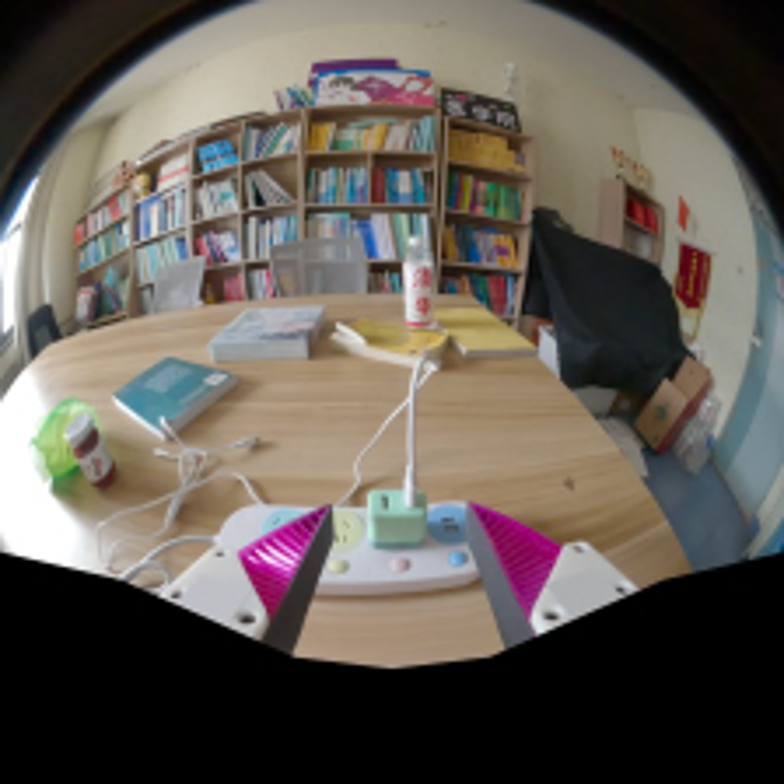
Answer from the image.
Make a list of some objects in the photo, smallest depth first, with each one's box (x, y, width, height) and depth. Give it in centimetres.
- green charger: [368, 490, 59, 60], 19.8 cm
- white power strip: [217, 500, 263, 95], 20.7 cm
- white cable: [94, 420, 172, 154], 30.7 cm
- teal book: [112, 357, 126, 84], 40.5 cm
- gray book: [206, 304, 120, 56], 56.1 cm
- yellow book: [329, 318, 119, 50], 58.2 cm
- plastic water bottle: [402, 234, 32, 95], 58.4 cm
- yellow book: [434, 308, 102, 49], 65.8 cm
- gray chair: [270, 238, 98, 60], 135.0 cm
- wooden bookshelf: [438, 116, 98, 213], 140.6 cm
- gray chair: [150, 256, 56, 59], 155.8 cm
- cardboard box: [539, 326, 77, 90], 159.4 cm

